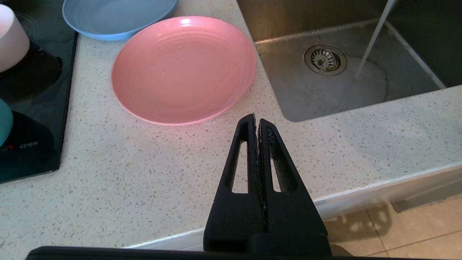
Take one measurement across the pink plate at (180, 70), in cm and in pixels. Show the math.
True size ≈ 20.7 cm
Endpoints: (112, 83), (255, 57)
Apparent size = √((255 − 112)² + (83 − 57)²) = 145 px
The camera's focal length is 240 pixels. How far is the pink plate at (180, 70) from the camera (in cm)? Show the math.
Distance from the camera = focal length × true size / apparent size = 240 × 20.7 / 145 = 34.3 cm
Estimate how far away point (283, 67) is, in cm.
62.5
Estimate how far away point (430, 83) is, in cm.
58.3
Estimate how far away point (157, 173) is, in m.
0.285
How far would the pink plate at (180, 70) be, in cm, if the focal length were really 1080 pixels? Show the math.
Distance from the camera = focal length × true size / apparent size = 1080 × 20.7 / 145 = 154.2 cm
